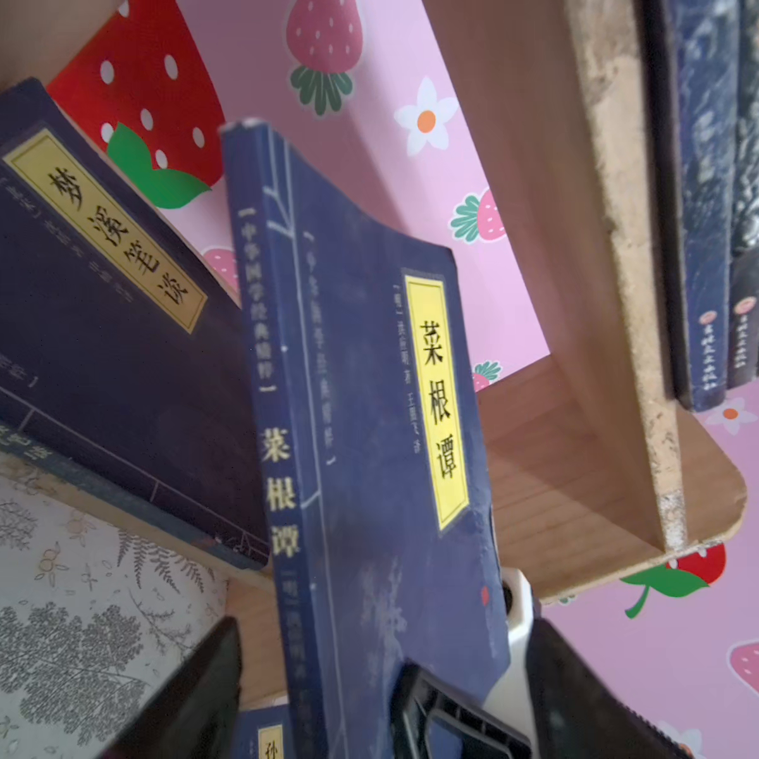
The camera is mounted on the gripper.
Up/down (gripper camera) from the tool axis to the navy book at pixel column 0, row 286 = Up
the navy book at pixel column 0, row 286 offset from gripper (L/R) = Left 0.133 m
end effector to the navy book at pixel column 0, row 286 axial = 0.091 m
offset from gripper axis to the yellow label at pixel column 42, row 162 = Left 0.142 m, then up 0.091 m
